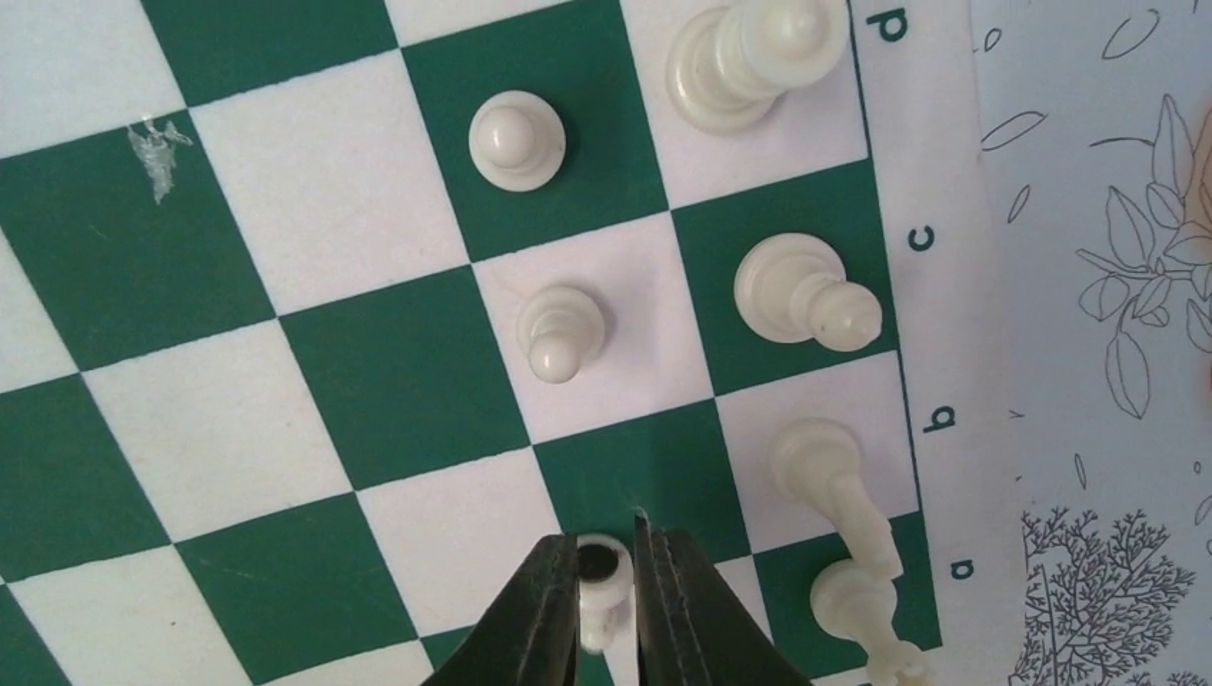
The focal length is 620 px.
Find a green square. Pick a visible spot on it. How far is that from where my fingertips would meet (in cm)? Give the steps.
Where the fingertips would meet: at (621, 566), depth ~ 9.5 cm
Green square: at (553, 53), depth ~ 10.2 cm
Forward = object depth - fingertip depth = 10.2 - 9.5 = 0.7 cm
Right of the fingertips ~ -1.1 cm
Down from the fingertips ~ -8.3 cm
Total distance = sqrt(forward**2 + right**2 + down**2) = sqrt(0.7**2 + (-1.1)**2 + (-8.3)**2) = 8.4 cm
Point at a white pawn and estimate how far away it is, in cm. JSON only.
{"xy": [801, 303], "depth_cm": 9.4}
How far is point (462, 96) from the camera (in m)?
0.103
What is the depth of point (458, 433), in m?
0.119
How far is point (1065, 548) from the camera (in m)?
0.136
